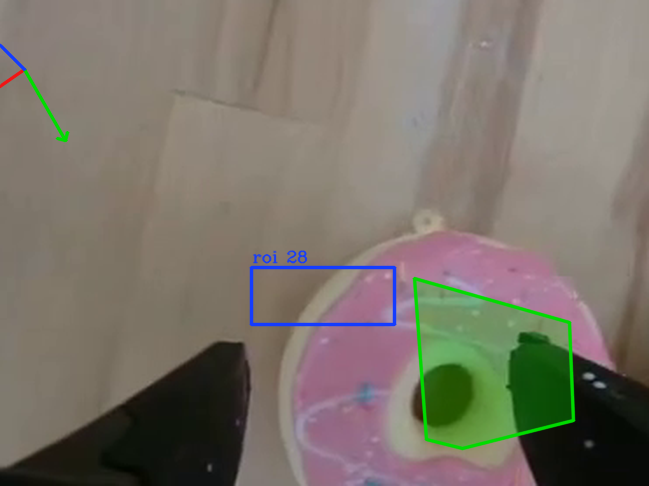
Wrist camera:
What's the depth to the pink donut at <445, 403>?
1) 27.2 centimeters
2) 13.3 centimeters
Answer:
2
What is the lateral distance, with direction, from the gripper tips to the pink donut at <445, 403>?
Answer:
1.7 centimeters right.
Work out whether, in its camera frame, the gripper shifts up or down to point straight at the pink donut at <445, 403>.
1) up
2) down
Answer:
2
